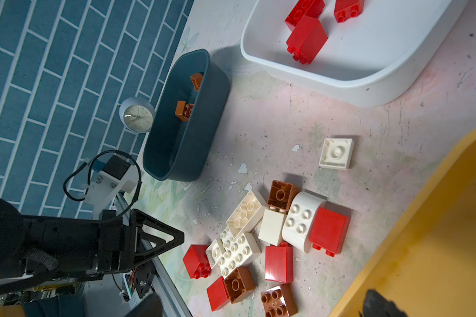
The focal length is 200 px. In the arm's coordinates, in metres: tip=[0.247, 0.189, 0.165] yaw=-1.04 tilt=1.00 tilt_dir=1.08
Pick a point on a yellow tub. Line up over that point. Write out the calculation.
Yellow tub: at (457, 264)
Spot straight below the gripper: (351, 279)
Gap right in the image: about 0.082 m
Gap up in the image: about 0.013 m
Image right, in the arm's axes = (cos(yaw), sin(yaw)) = (cos(-1.04), sin(-1.04)) = (0.506, -0.862)
Image up, in the arm's axes = (-sin(yaw), cos(yaw)) = (0.862, 0.506)
Move = gap right * image right + gap up * image up = 0.082 * (0.506, -0.862) + 0.013 * (0.862, 0.506) = (0.053, -0.064) m
Goal = tip + move = (0.247, 0.189) + (0.053, -0.064) = (0.300, 0.125) m
Distance to move = sqrt(0.053^2 + (-0.064)^2) = 0.083 m
Lined up before moving (within 0.02 m)? 0.083 >= 0.02, so no
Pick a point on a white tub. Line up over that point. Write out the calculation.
White tub: at (373, 56)
Spot straight below the gripper: (351, 279)
Gap right in the image: about 0.061 m
Gap up in the image: about 0.227 m
Image right, in the arm's axes = (cos(yaw), sin(yaw)) = (cos(-1.04), sin(-1.04)) = (0.506, -0.862)
Image up, in the arm's axes = (-sin(yaw), cos(yaw)) = (0.862, 0.506)
Move = gap right * image right + gap up * image up = 0.061 * (0.506, -0.862) + 0.227 * (0.862, 0.506) = (0.227, 0.062) m
Goal = tip + move = (0.247, 0.189) + (0.227, 0.062) = (0.474, 0.251) m
Distance to move = sqrt(0.227^2 + 0.062^2) = 0.235 m
Lined up before moving (within 0.02 m)? 0.235 >= 0.02, so no
